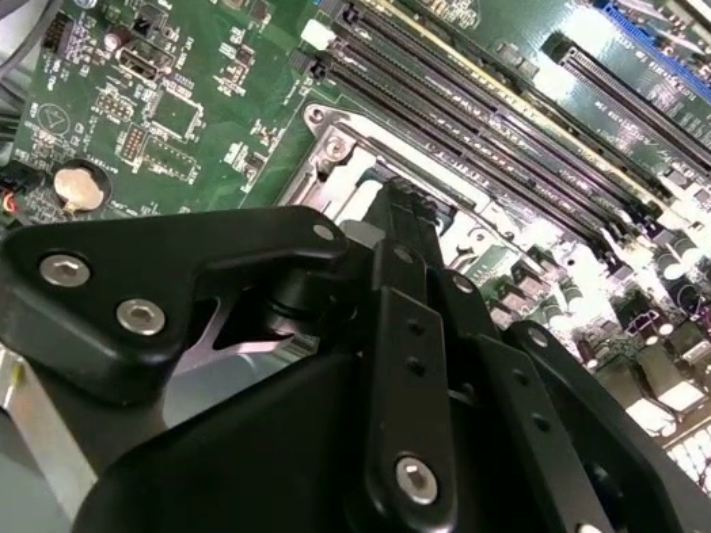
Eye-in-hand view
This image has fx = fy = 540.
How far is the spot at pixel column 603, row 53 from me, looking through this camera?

183 mm

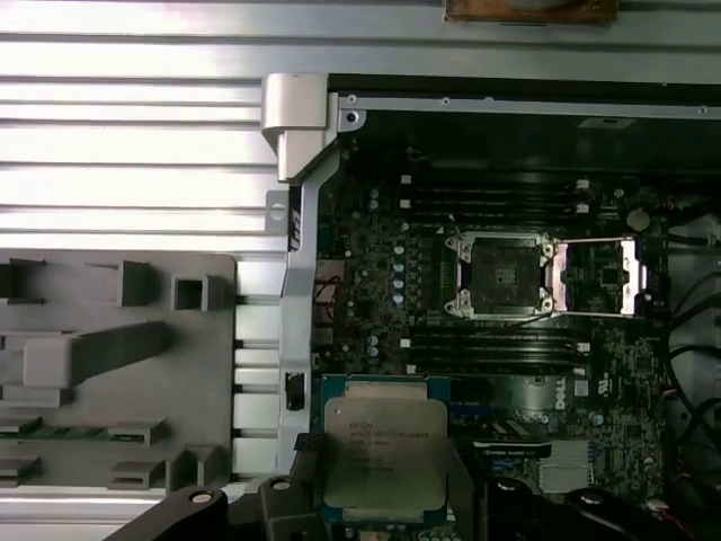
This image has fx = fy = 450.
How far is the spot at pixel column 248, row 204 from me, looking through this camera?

406 mm

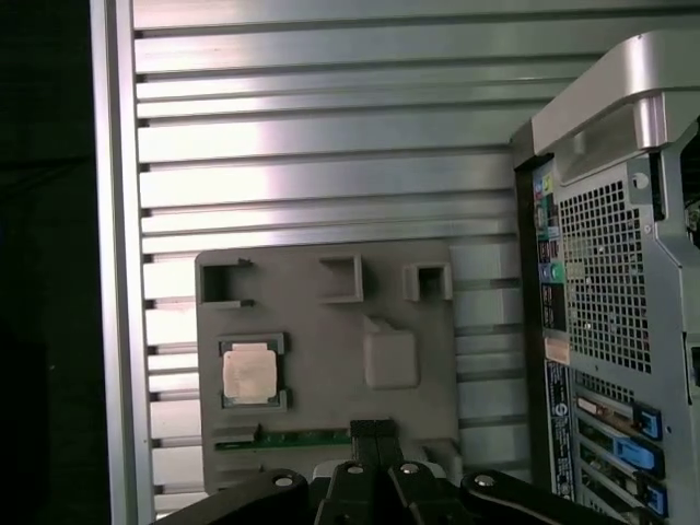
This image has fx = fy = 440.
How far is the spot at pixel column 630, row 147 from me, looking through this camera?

237 mm

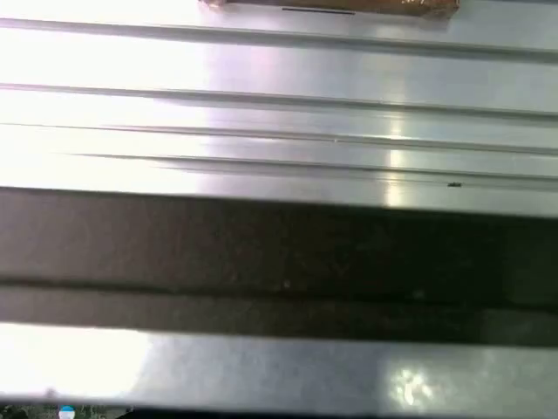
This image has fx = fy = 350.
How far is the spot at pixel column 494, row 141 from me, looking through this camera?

214 mm

